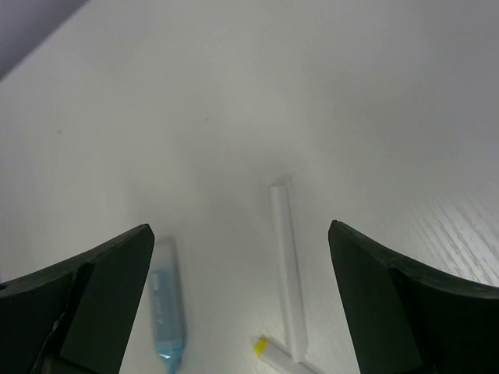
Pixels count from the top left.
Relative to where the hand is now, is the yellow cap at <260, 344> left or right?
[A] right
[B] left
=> [A] right
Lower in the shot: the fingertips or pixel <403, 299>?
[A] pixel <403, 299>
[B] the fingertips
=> [A] pixel <403, 299>
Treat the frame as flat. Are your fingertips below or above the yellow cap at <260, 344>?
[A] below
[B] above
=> [B] above
